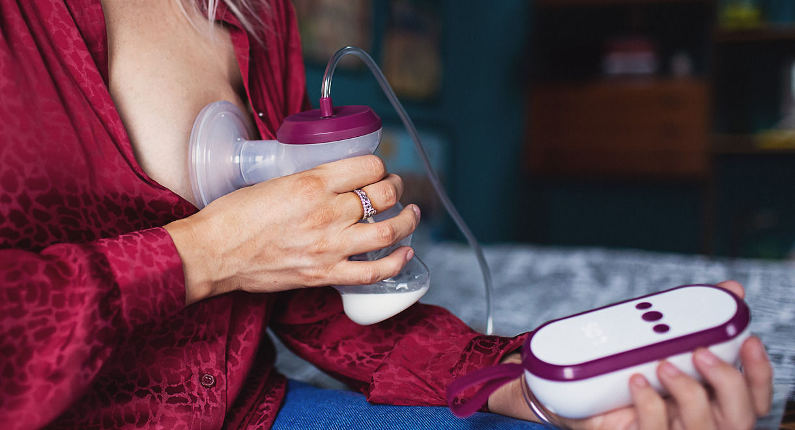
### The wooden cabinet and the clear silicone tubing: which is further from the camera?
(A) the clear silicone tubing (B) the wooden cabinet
B

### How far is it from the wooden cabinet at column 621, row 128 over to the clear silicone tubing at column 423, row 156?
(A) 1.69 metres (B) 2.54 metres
A

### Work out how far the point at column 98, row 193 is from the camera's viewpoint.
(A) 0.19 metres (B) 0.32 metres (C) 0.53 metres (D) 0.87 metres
C

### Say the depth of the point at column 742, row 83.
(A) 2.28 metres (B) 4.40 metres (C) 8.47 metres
A

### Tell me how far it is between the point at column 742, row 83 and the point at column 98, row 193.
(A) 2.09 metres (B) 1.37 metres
A

